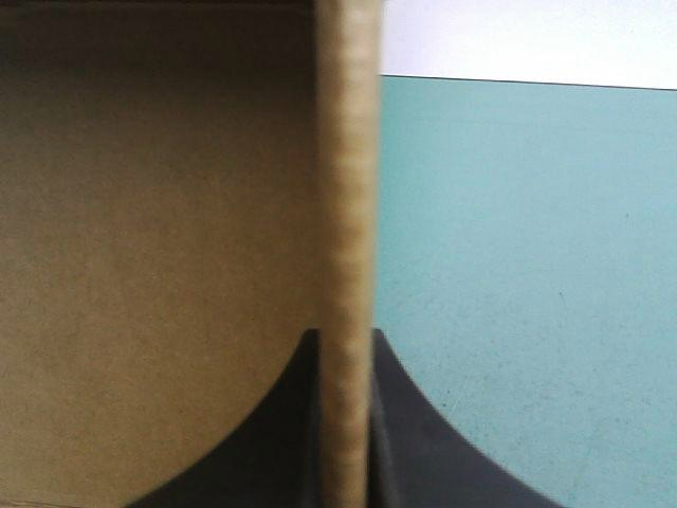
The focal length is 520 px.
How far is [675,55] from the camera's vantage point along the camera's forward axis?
1.549 feet

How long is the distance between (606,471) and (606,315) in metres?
0.105

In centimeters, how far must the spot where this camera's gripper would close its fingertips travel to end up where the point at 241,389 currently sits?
7.2

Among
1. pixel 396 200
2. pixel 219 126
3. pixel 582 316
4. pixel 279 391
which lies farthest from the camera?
pixel 396 200

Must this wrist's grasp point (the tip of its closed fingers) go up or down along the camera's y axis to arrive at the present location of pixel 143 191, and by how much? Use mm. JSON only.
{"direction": "up", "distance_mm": 45}

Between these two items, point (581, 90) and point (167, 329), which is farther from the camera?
point (581, 90)

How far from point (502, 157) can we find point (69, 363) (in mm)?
384

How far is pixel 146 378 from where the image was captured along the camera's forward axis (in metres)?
0.185

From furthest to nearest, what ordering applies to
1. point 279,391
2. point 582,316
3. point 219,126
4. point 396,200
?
point 396,200
point 582,316
point 219,126
point 279,391

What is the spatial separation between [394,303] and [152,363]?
24.5cm

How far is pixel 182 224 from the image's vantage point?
17.6 centimetres

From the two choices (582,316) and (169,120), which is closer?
(169,120)

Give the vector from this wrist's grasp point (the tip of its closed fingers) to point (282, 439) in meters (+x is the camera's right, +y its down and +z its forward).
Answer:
(-0.009, -0.002, -0.047)

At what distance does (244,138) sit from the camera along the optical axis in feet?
0.554

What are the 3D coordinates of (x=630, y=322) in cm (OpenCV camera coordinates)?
(20.7, 6.5, 37.2)

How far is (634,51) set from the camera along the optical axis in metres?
0.478

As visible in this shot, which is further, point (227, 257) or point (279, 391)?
point (227, 257)

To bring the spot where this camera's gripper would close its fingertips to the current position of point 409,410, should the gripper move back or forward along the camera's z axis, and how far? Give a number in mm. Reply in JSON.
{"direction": "back", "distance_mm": 38}

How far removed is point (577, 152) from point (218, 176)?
0.379 m

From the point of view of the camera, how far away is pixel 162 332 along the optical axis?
0.183 meters

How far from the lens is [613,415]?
34.2 centimetres

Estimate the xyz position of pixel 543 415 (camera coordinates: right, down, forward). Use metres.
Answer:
(0.136, 0.122, 0.347)

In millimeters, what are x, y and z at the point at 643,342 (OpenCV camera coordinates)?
(211, 78, 363)

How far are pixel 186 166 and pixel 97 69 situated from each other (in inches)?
1.70

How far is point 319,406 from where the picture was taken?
8.5 centimetres

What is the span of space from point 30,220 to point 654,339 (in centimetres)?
38.0

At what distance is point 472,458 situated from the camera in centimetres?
7.1
